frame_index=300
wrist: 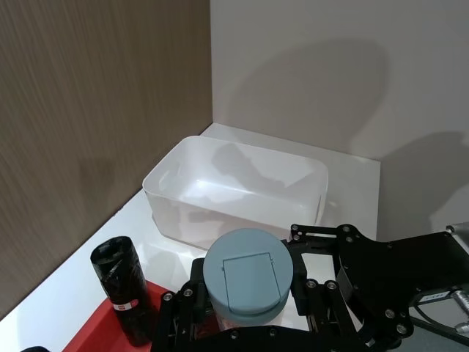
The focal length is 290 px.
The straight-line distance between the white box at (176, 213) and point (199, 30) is 18 inches.
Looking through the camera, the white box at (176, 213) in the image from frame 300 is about 19 inches away.
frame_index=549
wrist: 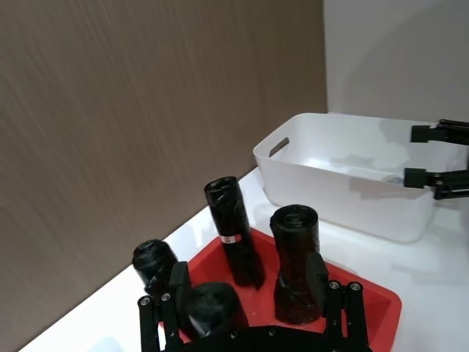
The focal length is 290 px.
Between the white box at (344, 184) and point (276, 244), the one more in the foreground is point (276, 244).
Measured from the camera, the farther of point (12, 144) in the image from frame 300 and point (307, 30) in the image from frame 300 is point (307, 30) in the image from frame 300.
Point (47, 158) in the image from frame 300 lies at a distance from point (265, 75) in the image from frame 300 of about 21 inches.
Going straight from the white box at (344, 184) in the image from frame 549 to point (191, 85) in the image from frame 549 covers 12 inches.
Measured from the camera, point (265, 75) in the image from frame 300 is 30 inches away.
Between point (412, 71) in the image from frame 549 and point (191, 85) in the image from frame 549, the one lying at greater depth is point (412, 71) in the image from frame 549.
